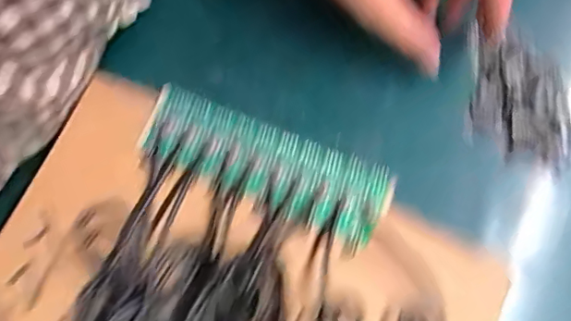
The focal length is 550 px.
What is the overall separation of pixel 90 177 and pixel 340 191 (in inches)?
5.43

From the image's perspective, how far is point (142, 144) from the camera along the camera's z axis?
0.307 metres

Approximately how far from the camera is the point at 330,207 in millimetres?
300

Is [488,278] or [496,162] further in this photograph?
[496,162]

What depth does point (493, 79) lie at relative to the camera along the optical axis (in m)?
0.365

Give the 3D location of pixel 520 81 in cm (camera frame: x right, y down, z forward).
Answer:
(15.2, -5.1, 36.2)

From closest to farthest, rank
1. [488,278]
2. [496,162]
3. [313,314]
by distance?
[313,314] → [488,278] → [496,162]

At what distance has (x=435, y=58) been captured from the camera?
0.343 m

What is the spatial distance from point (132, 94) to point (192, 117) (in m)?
0.037

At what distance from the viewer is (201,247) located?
288 mm

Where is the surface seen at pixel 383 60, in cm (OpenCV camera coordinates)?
(6.6, -6.7, 37.5)

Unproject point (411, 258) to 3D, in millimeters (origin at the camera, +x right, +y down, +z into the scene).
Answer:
(66, 51, 289)

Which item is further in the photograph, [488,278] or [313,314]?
[488,278]

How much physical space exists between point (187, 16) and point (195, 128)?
3.85 inches

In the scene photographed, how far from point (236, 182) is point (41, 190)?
0.108 m

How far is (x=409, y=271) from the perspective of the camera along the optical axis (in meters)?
0.285

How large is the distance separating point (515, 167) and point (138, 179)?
231 mm

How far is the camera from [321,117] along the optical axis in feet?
1.172

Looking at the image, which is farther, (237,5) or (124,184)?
(237,5)

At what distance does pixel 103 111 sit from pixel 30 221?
0.236 feet

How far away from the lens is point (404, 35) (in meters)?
0.331

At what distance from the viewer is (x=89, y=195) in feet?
0.974

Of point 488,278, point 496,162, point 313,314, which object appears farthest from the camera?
point 496,162
